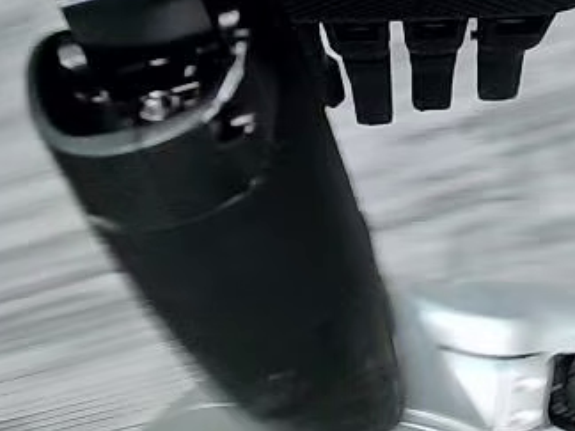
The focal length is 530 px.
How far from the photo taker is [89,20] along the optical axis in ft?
0.198

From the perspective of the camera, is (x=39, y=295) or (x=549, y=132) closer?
(x=549, y=132)

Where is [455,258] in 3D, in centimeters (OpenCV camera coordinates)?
(18.2, 4.6, 56.8)

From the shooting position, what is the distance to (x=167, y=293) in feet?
0.258

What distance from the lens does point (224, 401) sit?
0.105 meters

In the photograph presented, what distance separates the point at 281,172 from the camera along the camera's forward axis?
0.070 meters

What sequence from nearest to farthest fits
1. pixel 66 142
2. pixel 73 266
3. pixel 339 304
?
pixel 66 142, pixel 339 304, pixel 73 266

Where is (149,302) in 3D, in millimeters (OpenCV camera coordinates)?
(-20, 12, 85)

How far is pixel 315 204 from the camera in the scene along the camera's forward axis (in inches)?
3.00

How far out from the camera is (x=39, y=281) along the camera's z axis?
72.5 centimetres

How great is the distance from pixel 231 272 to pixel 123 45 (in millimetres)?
31

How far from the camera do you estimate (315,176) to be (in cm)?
7.5

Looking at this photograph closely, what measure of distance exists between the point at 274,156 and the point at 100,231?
25mm

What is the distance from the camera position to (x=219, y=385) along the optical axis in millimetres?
97

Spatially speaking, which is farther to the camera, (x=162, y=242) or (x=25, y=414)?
(x=25, y=414)

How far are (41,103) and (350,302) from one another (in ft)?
0.172

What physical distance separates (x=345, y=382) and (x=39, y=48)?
70 millimetres

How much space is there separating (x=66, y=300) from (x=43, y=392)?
11.6 cm

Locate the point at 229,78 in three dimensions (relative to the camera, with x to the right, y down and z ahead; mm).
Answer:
(-7, -16, 62)

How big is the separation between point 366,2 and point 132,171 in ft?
0.117

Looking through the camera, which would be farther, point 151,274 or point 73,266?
point 73,266

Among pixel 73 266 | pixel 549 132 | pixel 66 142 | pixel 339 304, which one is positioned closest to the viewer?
pixel 66 142

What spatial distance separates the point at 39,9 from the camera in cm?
71.7
